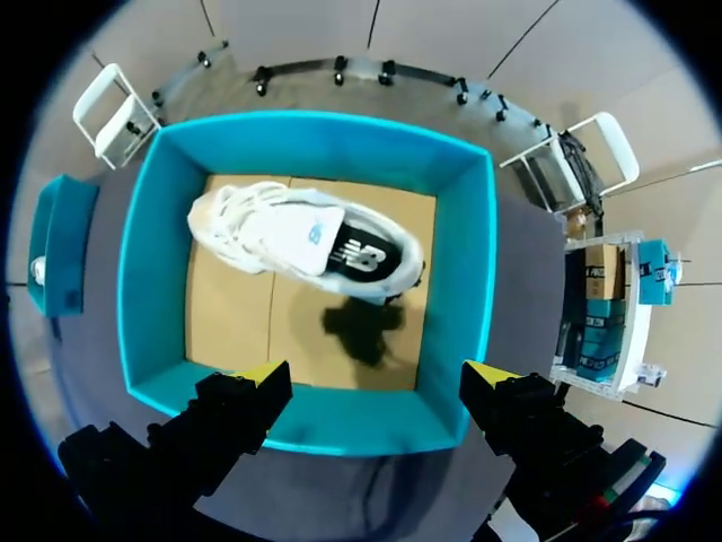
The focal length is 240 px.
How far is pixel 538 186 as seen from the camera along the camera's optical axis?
116.3 centimetres

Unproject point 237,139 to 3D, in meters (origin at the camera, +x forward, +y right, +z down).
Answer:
(0.195, -0.152, -0.151)

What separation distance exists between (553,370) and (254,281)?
1.46 metres

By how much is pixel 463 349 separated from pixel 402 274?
0.322 feet

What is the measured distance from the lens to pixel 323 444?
0.562ft

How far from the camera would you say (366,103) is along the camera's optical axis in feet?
3.67

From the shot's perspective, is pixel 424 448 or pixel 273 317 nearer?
pixel 424 448

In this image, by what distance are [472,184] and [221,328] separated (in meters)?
0.36

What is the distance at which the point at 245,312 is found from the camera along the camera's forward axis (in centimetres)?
28.2

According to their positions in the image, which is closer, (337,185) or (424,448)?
(424,448)

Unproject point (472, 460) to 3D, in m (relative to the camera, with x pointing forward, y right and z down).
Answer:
(0.339, 0.188, 0.360)

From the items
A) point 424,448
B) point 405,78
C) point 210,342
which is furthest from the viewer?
point 405,78

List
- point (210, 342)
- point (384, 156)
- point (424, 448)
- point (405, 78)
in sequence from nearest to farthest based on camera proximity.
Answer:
point (424, 448) → point (384, 156) → point (210, 342) → point (405, 78)

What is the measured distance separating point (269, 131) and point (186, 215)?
0.18 meters

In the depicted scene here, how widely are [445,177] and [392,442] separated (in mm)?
298

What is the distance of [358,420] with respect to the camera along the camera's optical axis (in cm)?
22.2

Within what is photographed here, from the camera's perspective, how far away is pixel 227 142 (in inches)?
7.80

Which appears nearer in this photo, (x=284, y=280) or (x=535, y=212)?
(x=284, y=280)

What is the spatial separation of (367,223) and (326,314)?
13.0 centimetres

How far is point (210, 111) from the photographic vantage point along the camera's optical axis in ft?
3.16

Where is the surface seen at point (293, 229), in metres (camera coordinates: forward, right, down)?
(0.199, -0.073, -0.043)

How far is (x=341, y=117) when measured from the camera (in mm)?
175

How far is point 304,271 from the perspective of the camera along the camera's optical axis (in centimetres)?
19.7
